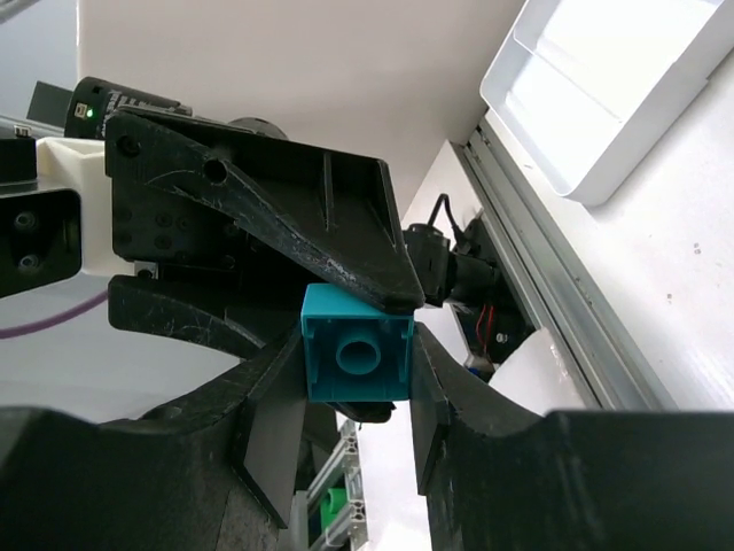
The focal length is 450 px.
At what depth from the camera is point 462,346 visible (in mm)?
599

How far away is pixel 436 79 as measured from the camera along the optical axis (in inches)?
26.33

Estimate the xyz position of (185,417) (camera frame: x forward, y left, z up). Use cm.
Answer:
(7.0, 3.0, -2.3)

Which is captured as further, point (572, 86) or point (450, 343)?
point (450, 343)

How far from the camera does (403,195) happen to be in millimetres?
809

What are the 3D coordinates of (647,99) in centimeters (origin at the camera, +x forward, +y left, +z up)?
(35.1, -21.3, 13.6)

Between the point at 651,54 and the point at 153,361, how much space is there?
279.6 cm

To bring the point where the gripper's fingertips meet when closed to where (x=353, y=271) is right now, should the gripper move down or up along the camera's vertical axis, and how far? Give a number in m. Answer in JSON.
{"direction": "up", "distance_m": 0.019}

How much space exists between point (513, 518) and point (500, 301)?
50.5cm

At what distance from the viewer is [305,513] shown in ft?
3.25

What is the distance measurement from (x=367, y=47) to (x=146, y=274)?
1.794ft

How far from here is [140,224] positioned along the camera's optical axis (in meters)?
0.18

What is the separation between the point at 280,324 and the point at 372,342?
0.175ft

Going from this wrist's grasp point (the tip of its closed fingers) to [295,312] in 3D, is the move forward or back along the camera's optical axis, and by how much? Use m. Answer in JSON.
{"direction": "forward", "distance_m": 0.026}

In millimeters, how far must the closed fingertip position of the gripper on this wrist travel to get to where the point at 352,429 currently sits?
789

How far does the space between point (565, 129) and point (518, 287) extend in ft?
0.59

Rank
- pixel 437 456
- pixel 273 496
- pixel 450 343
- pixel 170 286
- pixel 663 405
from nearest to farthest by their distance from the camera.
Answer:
pixel 437 456, pixel 273 496, pixel 170 286, pixel 663 405, pixel 450 343

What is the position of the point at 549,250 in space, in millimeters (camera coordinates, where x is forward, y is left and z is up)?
(488, -188, 23)

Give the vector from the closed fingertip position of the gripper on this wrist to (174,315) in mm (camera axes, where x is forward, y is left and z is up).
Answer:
(27, 73, 2)

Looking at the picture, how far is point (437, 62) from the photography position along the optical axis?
2.137 feet

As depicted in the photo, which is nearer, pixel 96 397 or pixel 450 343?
pixel 450 343

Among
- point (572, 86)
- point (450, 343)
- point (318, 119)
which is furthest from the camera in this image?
point (318, 119)

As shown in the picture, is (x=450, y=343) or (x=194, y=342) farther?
(x=450, y=343)

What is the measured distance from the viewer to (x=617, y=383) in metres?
0.38

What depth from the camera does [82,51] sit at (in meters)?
0.59

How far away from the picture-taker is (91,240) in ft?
0.63

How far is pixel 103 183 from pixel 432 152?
62.7 centimetres
